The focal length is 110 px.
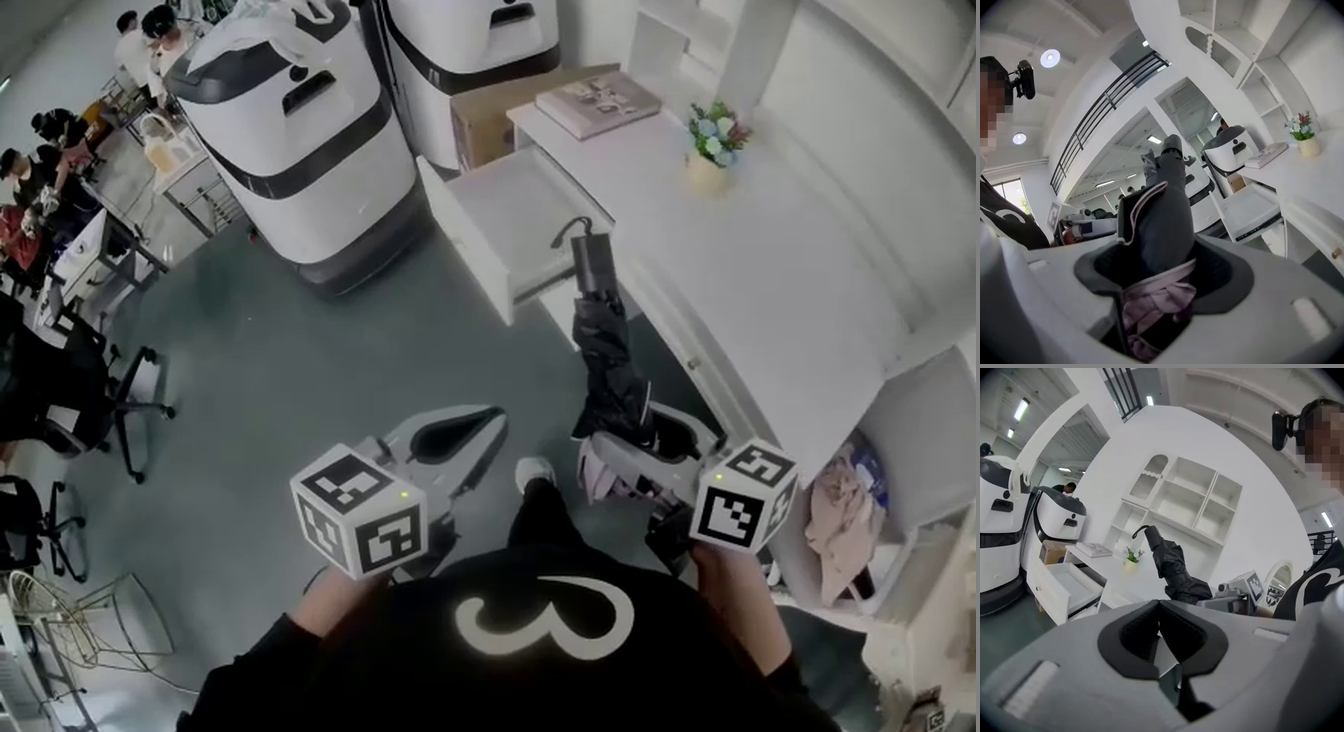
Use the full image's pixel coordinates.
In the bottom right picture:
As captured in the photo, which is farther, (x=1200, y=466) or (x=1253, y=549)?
(x=1253, y=549)

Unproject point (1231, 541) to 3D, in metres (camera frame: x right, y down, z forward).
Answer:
(0.751, -0.095, 1.049)

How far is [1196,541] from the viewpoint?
1089 millimetres

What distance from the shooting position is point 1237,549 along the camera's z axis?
1040mm

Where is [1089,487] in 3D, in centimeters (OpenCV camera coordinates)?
(-109.1, -94.7, 127.9)

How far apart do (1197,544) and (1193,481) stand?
72.2cm

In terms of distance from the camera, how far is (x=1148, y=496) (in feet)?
2.892

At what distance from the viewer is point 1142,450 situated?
118.1cm

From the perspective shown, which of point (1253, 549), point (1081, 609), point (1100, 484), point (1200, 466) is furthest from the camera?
point (1100, 484)

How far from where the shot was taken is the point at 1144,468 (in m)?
0.898

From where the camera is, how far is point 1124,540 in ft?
3.867

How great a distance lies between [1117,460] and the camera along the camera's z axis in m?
1.226

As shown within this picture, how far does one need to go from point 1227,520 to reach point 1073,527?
1.570 metres

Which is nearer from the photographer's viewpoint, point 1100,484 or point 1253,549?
point 1253,549

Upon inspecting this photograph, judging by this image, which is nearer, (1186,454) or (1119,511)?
(1119,511)

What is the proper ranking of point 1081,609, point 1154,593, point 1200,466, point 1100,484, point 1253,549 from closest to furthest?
point 1081,609 → point 1154,593 → point 1200,466 → point 1253,549 → point 1100,484

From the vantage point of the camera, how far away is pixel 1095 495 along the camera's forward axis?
1.254 metres

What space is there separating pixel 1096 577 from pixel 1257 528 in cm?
183.6

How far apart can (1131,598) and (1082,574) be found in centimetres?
40.0

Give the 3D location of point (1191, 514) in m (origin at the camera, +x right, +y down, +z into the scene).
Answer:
(0.309, -0.377, 1.097)

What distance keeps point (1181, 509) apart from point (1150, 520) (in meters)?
0.362

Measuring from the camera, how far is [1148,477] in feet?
2.933

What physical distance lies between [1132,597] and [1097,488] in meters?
1.549
